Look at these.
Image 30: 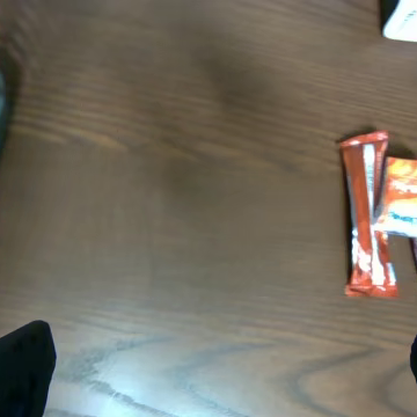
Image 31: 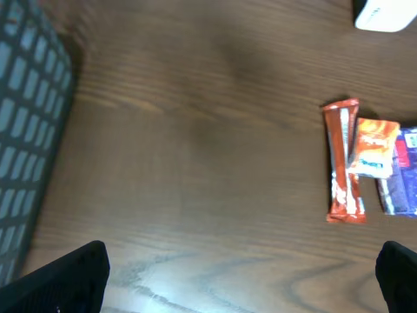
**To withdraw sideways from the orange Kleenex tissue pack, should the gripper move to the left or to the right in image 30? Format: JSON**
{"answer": "left"}

